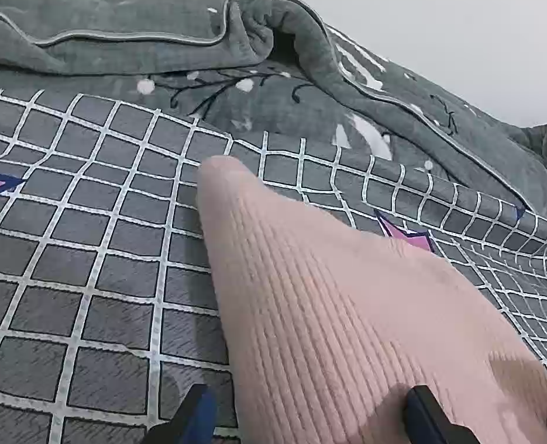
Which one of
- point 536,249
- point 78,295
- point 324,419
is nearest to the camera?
point 324,419

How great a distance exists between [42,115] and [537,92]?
43.39 inches

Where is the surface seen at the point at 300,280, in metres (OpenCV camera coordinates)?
(0.011, 0.024, 0.150)

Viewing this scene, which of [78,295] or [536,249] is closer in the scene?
[78,295]

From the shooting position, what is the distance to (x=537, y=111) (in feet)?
2.62

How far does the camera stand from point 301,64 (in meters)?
0.43

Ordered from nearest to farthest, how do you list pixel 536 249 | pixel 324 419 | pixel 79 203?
pixel 324 419 → pixel 79 203 → pixel 536 249

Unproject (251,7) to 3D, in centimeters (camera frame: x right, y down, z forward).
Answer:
(-3.2, -26.1, 37.8)

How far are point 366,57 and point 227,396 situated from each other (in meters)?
0.55

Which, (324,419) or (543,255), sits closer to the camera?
(324,419)

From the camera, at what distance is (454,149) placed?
1.546ft

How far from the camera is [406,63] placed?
74.8 cm

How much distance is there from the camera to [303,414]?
10.5cm

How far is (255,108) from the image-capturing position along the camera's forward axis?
395mm

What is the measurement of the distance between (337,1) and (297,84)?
1.427 feet

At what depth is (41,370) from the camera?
13.0cm

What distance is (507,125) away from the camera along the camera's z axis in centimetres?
77.7

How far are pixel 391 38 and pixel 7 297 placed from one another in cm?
83.5

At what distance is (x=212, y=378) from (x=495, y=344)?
0.17 metres

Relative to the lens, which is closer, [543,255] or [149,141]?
[149,141]

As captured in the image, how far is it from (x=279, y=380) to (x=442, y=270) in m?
0.18

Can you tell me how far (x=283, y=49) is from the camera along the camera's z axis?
0.43m

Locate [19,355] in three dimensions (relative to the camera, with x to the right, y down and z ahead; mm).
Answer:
(-123, 54, 131)
